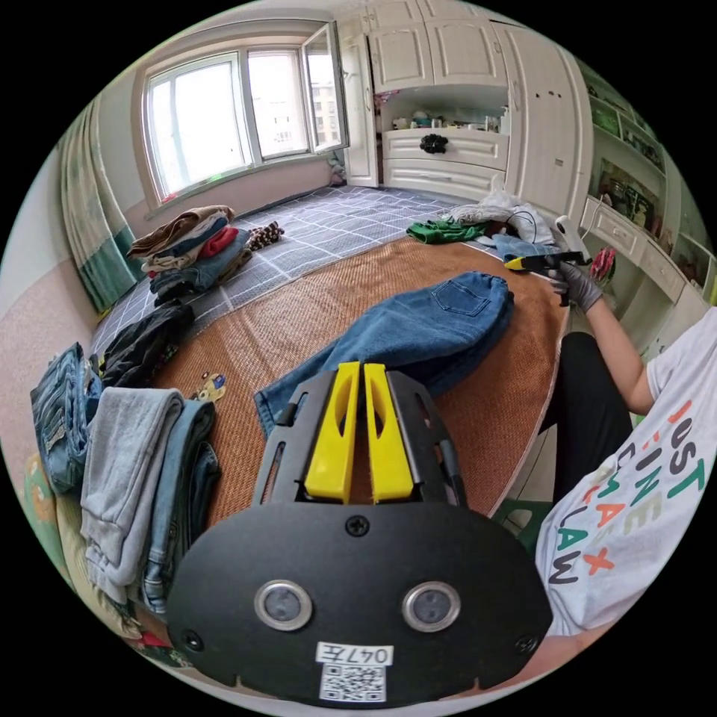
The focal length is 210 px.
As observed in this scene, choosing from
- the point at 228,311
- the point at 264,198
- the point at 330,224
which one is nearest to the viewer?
the point at 228,311

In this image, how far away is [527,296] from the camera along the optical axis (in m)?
0.619

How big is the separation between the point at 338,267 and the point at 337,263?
1.82 inches

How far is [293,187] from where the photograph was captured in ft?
6.683

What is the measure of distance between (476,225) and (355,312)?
1.098 meters

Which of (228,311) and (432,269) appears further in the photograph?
(432,269)

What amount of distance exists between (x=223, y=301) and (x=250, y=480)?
67.5 cm

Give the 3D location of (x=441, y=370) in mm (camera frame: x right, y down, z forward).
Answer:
(157, 12, 395)

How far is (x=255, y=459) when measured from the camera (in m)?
0.330

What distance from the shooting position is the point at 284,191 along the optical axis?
202.2 cm

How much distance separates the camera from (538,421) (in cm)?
36.2

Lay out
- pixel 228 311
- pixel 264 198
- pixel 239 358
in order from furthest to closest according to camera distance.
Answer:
pixel 264 198
pixel 228 311
pixel 239 358

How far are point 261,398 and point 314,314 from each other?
1.063ft

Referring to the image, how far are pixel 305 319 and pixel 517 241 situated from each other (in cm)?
128.1

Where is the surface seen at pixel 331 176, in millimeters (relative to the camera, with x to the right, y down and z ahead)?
(-418, -2603, 2199)

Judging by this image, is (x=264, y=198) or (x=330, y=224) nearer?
(x=330, y=224)

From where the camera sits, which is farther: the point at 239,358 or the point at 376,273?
the point at 376,273

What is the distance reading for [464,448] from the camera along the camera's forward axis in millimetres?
333

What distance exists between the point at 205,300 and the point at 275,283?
32.8cm

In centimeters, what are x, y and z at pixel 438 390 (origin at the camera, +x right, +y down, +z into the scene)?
(15.0, 5.1, 38.9)

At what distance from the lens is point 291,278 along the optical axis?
0.749 metres

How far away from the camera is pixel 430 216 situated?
4.204 ft

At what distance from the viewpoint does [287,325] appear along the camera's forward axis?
1.894ft
